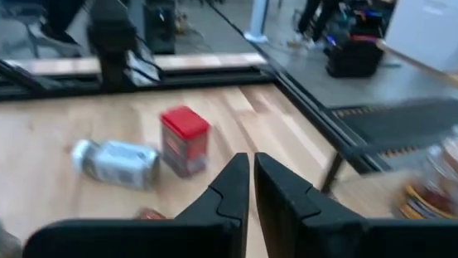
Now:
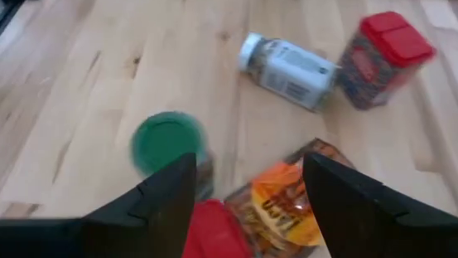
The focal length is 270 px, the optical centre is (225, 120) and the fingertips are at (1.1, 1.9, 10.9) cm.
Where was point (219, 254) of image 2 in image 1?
out of view
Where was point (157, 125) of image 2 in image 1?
out of view
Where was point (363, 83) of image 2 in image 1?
[178, 158]
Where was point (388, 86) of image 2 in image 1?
[191, 156]
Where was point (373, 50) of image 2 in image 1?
[172, 133]
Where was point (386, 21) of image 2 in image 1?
[176, 113]
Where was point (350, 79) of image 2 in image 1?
[171, 158]
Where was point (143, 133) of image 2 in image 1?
out of view
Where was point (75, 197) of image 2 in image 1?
out of view
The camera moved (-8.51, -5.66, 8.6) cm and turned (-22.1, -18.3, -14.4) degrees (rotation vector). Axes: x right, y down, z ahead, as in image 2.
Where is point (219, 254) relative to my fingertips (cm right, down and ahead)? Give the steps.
Match in image 1: out of view, so can't triangulate
Estimated depth ≈ 15.2 cm
Right of the camera = (x − centre x) × depth ÷ focal length = (219 − 225) × 15.2 ÷ 270 = -0.3 cm
Down from the camera = (y − centre y) × depth ÷ focal length = (254 − 120) × 15.2 ÷ 270 = 7.5 cm
From the fingertips = (right, down, depth) − fingertips = (-0.3, 7.5, 15.2) − (1.1, 1.9, 10.9) = (-1.4, 5.6, 4.3) cm
Between the fingers? no
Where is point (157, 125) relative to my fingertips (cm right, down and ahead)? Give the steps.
Match in image 1: out of view, so can't triangulate
Estimated depth ≈ 16.1 cm
Right of the camera = (x − centre x) × depth ÷ focal length = (157 − 225) × 16.1 ÷ 270 = -4.1 cm
Down from the camera = (y − centre y) × depth ÷ focal length = (125 − 120) × 16.1 ÷ 270 = 0.3 cm
From the fingertips = (right, down, depth) − fingertips = (-4.1, 0.3, 16.1) − (1.1, 1.9, 10.9) = (-5.2, -1.6, 5.2) cm
Between the fingers? no
